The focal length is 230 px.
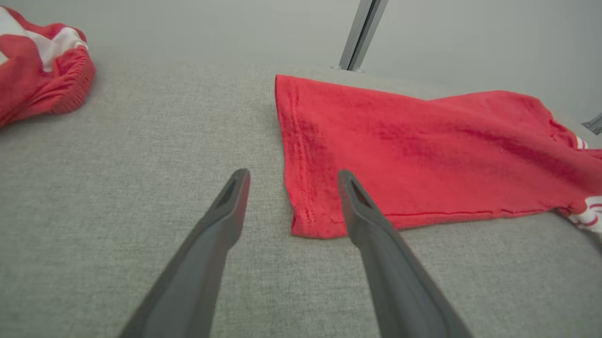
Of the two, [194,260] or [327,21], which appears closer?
[194,260]

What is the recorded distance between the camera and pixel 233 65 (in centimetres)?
29.5

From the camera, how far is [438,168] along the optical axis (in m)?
0.197

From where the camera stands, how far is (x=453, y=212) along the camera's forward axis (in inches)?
7.01

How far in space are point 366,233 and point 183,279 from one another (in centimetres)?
5.5

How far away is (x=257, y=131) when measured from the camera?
0.212 metres

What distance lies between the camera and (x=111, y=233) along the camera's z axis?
137mm

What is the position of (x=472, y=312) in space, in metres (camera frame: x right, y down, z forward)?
(0.110, 0.093, 0.148)

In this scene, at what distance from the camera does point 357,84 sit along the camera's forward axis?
31.7 cm

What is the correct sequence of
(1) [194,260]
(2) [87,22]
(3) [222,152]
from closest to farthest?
1. (1) [194,260]
2. (3) [222,152]
3. (2) [87,22]

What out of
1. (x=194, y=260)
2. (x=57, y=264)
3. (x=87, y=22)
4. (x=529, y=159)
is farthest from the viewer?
(x=87, y=22)

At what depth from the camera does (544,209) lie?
0.206 meters

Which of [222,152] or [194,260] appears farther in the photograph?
[222,152]

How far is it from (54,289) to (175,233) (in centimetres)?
6.3

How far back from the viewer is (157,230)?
0.143m

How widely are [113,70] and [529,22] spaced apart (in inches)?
35.95

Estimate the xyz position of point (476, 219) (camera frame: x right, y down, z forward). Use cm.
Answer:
(14.4, 4.2, 18.9)

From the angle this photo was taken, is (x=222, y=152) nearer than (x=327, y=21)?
Yes

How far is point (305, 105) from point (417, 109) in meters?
0.097

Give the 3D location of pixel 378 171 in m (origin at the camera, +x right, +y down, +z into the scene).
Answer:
(0.060, 0.002, 0.183)

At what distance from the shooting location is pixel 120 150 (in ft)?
0.571

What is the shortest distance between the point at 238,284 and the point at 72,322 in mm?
82

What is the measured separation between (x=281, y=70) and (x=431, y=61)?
1.812 ft
